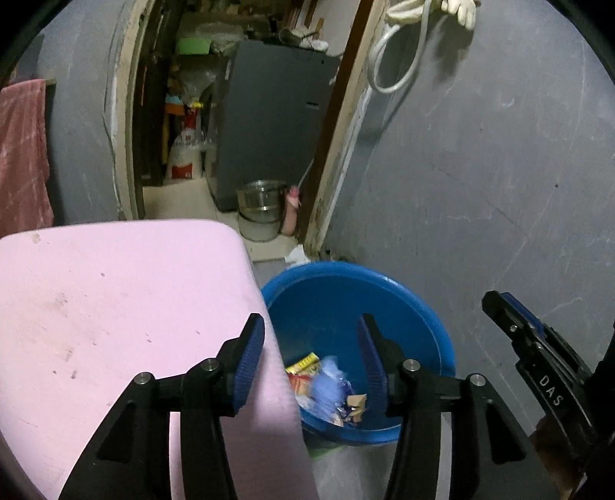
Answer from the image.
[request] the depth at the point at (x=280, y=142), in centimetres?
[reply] 101.2 cm
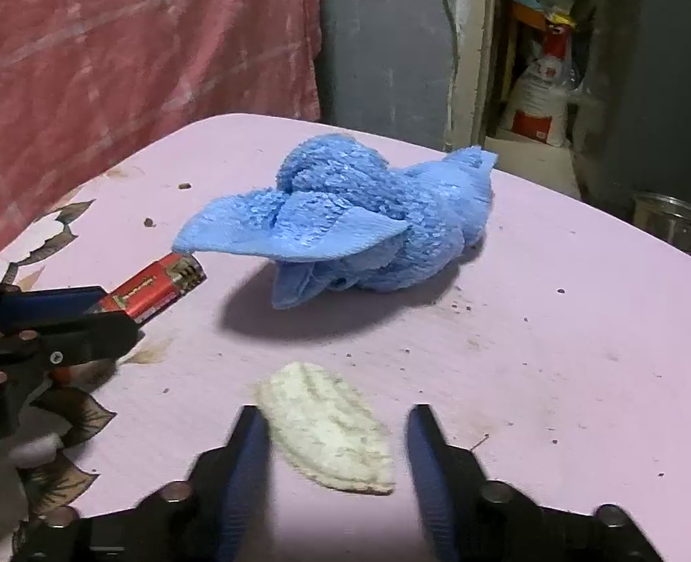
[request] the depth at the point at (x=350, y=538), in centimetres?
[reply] 9.7 cm
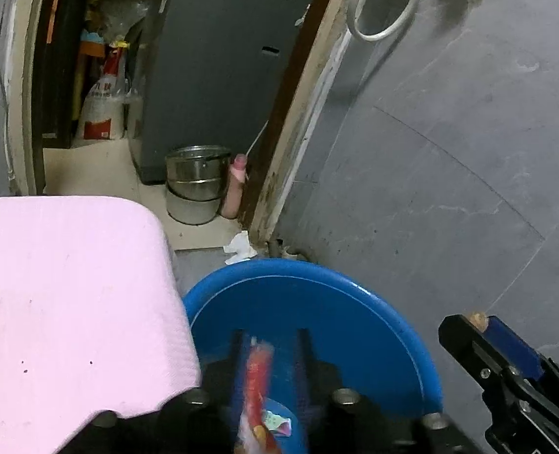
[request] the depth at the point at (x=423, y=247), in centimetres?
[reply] 61.1 cm
